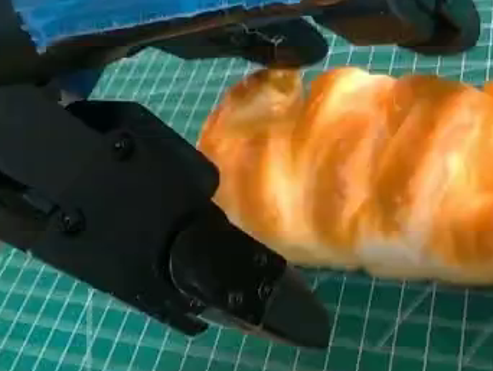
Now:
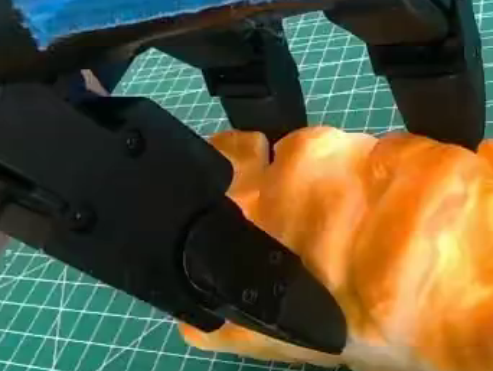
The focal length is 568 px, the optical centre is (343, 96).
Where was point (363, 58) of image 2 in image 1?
hidden
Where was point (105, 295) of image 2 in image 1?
hidden
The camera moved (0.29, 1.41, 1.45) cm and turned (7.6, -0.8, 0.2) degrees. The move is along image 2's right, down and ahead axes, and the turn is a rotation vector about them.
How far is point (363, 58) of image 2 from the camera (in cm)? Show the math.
Same point in image 1: hidden, so can't triangulate
Depth ≈ 24.3 cm
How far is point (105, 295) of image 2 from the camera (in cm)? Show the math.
Same point in image 1: hidden, so can't triangulate
Depth ≈ 19.5 cm
